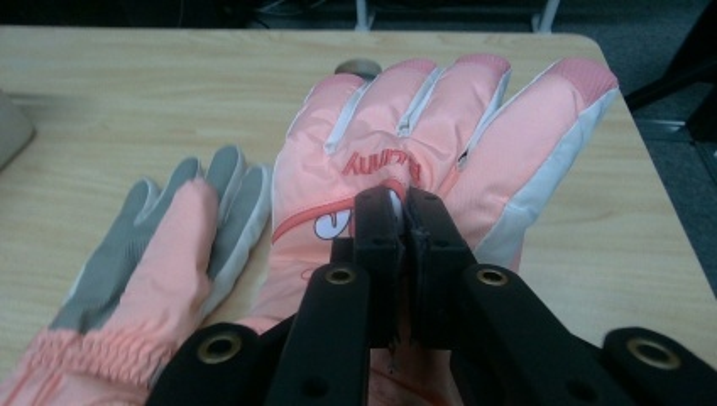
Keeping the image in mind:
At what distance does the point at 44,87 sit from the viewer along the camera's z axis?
0.412 metres

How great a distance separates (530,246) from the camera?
0.247 metres

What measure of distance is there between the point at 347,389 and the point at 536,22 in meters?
1.782

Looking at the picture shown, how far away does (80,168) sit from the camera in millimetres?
325

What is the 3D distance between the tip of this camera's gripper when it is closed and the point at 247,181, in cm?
17.4

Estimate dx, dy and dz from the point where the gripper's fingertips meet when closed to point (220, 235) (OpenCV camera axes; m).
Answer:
(-0.099, 0.015, 0.128)

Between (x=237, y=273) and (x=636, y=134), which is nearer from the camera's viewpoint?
(x=237, y=273)

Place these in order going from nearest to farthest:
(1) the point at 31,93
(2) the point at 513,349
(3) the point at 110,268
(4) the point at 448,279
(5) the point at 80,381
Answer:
(2) the point at 513,349 < (4) the point at 448,279 < (5) the point at 80,381 < (3) the point at 110,268 < (1) the point at 31,93

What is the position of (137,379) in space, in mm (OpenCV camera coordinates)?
(-106, 85, 176)

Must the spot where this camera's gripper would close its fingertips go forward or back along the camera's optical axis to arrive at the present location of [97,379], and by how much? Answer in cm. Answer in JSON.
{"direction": "forward", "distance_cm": 6.0}

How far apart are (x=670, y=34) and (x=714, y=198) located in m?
0.862

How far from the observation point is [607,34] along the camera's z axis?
4.819 ft

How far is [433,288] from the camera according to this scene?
0.254ft

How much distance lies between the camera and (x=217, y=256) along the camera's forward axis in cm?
23.3

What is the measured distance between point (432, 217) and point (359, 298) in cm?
3.2

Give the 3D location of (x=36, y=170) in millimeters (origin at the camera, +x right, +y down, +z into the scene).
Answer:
(-289, -29, 328)

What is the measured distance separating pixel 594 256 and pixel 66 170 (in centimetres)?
42.8

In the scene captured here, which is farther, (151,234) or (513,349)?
(151,234)

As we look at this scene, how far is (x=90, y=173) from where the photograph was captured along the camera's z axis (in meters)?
0.320

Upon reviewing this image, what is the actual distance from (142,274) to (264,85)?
244 millimetres

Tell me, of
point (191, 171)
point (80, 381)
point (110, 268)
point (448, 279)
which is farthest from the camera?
point (191, 171)

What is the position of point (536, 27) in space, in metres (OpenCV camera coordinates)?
(0.722, -0.705, 1.472)

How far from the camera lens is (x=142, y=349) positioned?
0.600 ft

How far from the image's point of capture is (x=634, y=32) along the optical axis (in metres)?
1.462

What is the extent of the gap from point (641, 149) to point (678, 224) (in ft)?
0.237

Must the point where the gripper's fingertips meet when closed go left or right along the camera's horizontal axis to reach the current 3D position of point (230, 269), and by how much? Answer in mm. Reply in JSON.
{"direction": "left", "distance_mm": 89}
